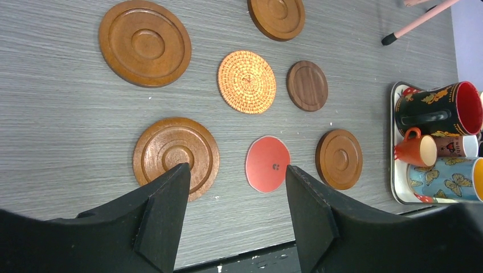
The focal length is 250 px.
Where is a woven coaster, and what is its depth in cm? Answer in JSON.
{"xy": [247, 85], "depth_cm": 37.1}
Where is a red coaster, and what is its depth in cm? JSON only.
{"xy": [267, 154], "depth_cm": 38.1}
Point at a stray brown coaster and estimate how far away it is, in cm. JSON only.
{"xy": [307, 87], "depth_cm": 42.4}
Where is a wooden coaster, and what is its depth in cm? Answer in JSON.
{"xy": [144, 42], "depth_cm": 30.8}
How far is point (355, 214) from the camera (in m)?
0.07
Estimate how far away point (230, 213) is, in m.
0.35
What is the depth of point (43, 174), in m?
0.26
